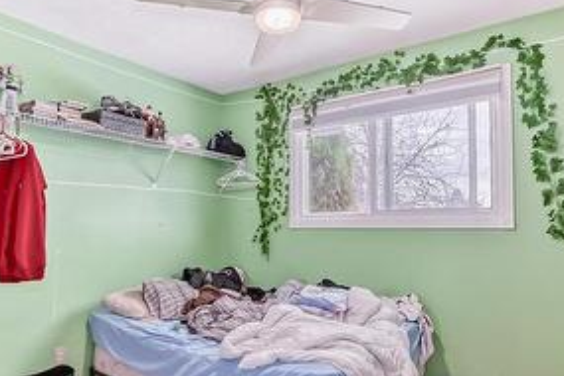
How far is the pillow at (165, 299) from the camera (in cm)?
294.5
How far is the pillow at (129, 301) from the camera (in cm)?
290.8
